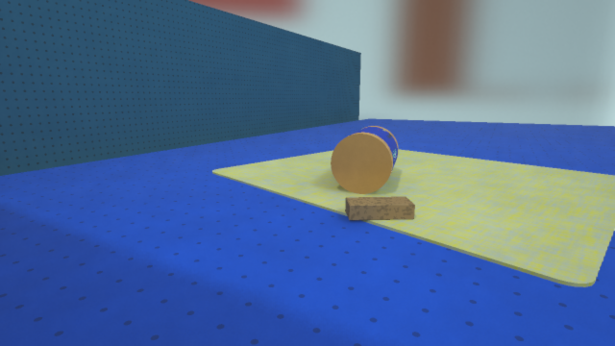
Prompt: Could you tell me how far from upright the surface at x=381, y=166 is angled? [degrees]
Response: 0

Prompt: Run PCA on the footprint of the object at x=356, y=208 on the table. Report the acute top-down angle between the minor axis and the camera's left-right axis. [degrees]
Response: 87

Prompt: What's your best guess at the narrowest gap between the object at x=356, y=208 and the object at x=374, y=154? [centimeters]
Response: 4.7

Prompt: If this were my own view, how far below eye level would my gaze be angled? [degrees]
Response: 13

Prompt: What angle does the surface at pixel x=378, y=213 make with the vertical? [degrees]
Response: 0

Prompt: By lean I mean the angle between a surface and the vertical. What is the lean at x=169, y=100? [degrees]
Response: 0

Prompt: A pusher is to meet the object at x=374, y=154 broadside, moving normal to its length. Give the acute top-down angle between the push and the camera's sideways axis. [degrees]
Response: 18

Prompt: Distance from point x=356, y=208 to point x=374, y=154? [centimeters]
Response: 8.8

